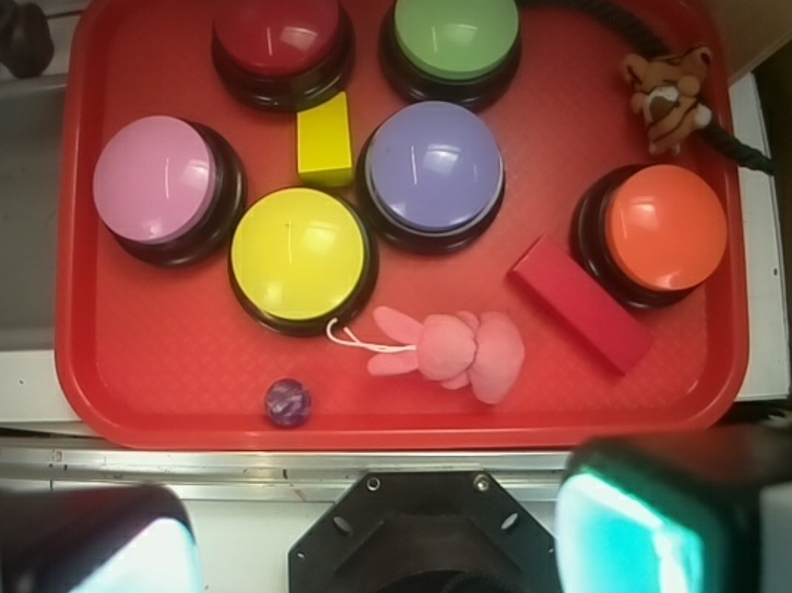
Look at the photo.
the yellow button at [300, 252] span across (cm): 8
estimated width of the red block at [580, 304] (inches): 1
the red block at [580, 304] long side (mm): 91
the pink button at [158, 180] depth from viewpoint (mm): 248
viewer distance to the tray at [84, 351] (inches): 11
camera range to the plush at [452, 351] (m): 0.25
